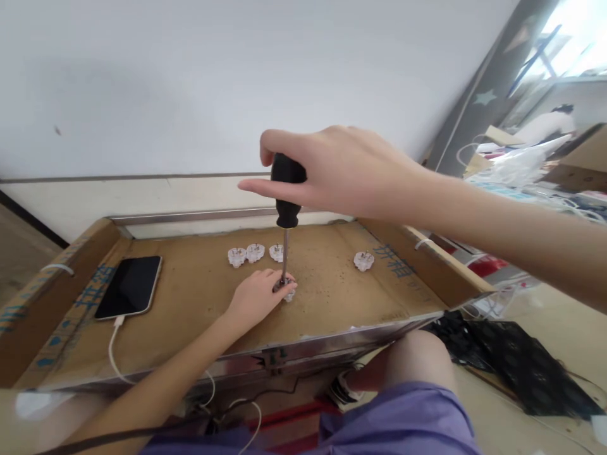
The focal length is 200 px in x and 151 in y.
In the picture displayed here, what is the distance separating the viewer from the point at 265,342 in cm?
29.1

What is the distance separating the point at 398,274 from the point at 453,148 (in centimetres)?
36.3

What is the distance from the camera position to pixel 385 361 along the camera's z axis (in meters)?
0.498

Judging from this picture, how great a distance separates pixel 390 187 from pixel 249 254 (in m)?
0.366

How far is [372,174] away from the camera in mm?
116

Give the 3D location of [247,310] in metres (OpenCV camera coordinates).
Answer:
(-0.079, 0.154, 0.276)

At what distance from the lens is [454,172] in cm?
46.7

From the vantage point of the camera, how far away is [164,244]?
0.443 m

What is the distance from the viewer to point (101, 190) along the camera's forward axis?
1.295 ft

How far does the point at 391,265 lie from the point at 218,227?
1.420 ft

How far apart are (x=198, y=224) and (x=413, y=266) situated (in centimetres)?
52.0

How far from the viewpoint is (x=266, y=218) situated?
55.8 centimetres

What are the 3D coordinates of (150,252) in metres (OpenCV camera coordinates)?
(-0.339, 0.074, 0.416)

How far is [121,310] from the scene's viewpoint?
394mm

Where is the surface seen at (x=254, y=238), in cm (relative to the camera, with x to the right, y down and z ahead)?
(-12.6, 3.8, 49.4)

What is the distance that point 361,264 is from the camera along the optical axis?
43.7 cm
